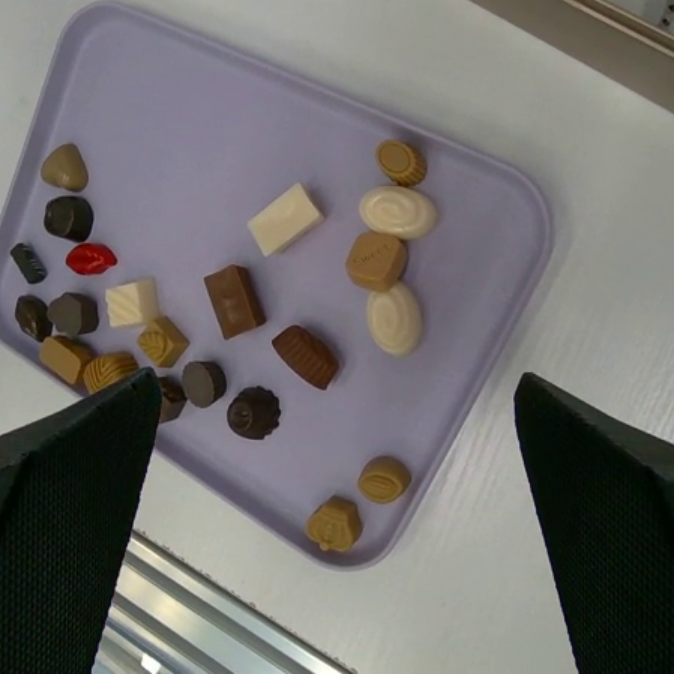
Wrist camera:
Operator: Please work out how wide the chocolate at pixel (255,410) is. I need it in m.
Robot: About 0.028 m, judging by the image.
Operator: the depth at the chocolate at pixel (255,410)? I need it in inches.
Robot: 12.2 in or so.
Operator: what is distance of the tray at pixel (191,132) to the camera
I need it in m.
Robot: I'd say 0.332 m.
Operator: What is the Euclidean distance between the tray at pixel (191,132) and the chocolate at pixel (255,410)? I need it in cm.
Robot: Roughly 16.0 cm in a straight line.
